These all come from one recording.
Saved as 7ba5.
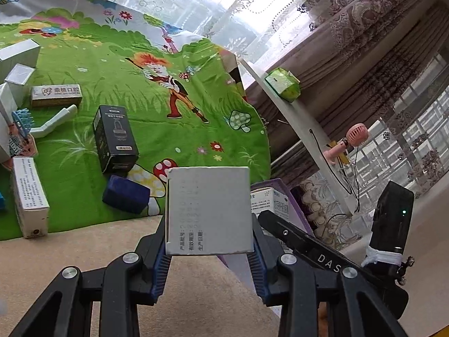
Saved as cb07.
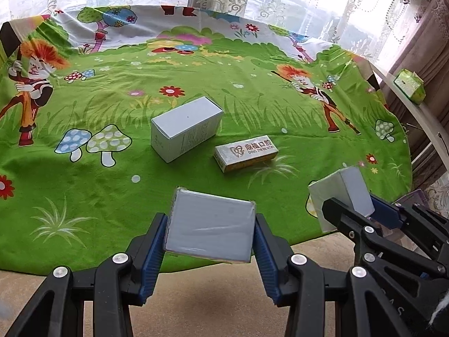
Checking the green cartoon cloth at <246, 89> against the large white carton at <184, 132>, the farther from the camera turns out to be the green cartoon cloth.
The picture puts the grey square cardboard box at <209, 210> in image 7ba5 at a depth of 9 cm.
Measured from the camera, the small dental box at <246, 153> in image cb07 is 25 cm away.
